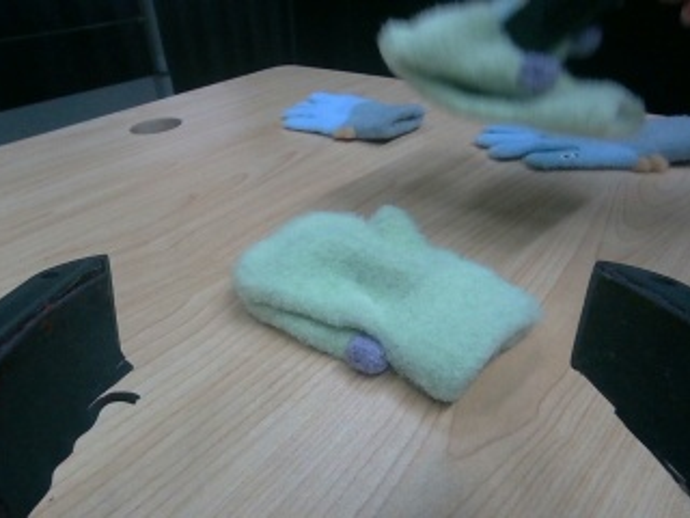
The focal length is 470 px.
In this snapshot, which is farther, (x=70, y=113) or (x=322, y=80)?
(x=70, y=113)

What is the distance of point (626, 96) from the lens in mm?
205

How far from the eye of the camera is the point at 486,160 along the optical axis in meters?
0.332

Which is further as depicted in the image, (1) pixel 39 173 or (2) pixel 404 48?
(1) pixel 39 173

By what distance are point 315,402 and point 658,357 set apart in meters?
0.108

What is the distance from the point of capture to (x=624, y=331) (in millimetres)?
85

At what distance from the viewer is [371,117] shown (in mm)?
375

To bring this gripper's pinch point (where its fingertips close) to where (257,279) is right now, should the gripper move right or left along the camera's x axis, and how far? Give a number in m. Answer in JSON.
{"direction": "left", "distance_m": 0.034}

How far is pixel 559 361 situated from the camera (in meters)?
0.177

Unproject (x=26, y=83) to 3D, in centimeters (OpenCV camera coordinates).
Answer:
(-95.2, -52.7, 131.1)

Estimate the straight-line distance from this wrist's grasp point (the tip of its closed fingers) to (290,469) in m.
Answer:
0.064

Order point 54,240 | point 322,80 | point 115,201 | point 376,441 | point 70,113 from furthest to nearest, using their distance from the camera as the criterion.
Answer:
point 70,113
point 322,80
point 115,201
point 54,240
point 376,441

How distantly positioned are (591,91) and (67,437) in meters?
0.218

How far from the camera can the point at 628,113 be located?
0.677 ft

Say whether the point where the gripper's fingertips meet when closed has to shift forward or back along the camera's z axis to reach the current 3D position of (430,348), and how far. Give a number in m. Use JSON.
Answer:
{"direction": "forward", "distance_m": 0.045}

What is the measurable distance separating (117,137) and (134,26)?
1.326 m

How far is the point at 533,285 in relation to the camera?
0.703ft

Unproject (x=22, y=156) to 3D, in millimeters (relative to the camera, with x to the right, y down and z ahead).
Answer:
(-283, -90, 384)

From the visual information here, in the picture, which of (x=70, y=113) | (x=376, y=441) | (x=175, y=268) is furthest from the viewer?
(x=70, y=113)

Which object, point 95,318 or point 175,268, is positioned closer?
point 95,318

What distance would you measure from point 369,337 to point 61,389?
0.381 ft

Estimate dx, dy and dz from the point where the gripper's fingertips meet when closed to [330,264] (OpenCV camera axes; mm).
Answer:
(-5, -5, 76)

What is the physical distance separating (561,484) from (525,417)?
2.3 centimetres

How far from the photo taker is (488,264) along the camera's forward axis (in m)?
0.230

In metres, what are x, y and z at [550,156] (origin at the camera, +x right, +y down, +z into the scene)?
(0.132, -0.066, 0.314)

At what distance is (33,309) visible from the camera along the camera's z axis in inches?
2.50

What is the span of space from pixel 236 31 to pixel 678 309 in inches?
67.78
